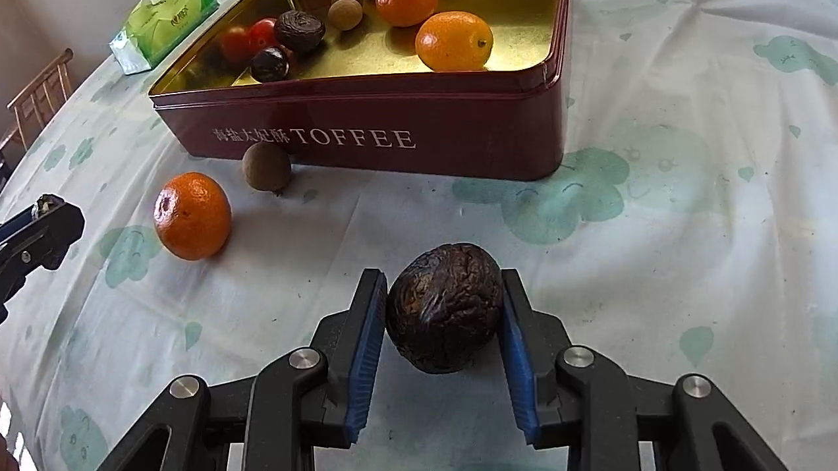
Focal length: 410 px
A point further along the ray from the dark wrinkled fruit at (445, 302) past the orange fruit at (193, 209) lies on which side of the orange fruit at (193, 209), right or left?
left
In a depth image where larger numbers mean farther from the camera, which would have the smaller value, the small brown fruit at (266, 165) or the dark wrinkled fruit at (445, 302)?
the dark wrinkled fruit
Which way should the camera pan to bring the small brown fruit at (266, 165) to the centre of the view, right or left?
left
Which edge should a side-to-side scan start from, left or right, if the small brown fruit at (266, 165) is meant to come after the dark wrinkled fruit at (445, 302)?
right
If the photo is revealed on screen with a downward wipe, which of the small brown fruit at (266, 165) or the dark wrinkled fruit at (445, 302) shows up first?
the small brown fruit
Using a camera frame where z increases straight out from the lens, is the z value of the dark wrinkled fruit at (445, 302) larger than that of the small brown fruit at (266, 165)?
no
